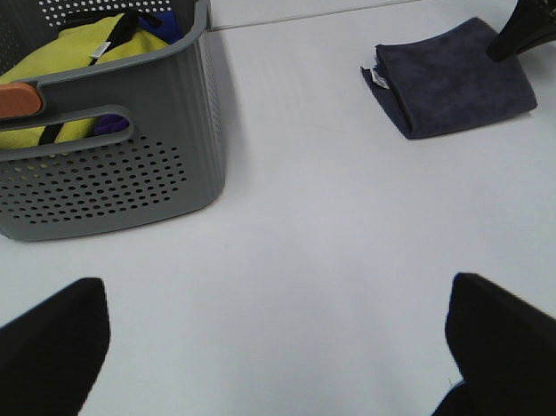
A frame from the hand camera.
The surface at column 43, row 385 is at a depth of 0.091 meters.
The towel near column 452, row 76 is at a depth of 0.522 meters.
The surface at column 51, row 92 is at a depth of 0.291 meters.
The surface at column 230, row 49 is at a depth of 0.613 meters.
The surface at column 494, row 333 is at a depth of 0.101 meters.
